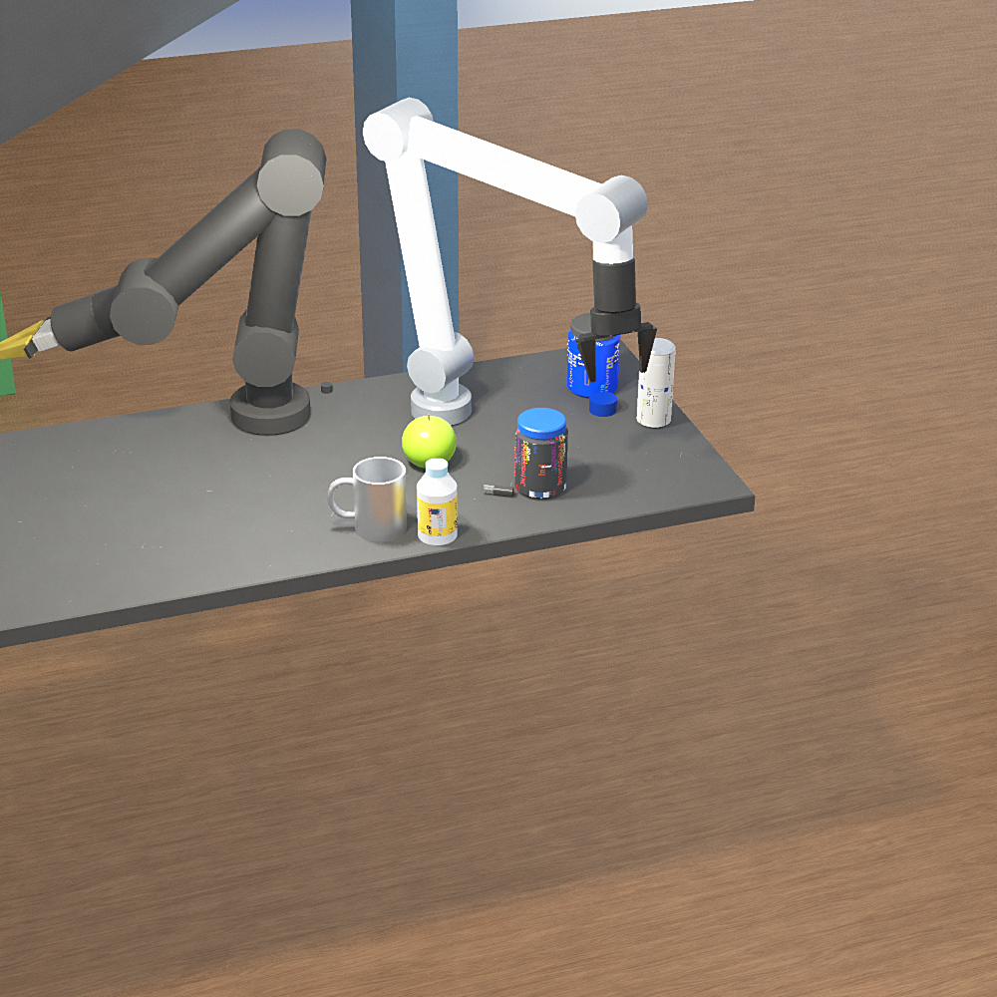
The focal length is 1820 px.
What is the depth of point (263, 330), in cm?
270.6
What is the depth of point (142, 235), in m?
5.472
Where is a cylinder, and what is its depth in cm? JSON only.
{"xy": [602, 404], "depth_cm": 283.1}
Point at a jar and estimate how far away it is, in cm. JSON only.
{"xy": [540, 453], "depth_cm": 258.7}
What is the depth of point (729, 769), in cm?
341.5
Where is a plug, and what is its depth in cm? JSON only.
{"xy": [498, 490], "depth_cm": 263.4}
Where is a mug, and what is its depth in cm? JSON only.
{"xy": [376, 498], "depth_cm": 249.9}
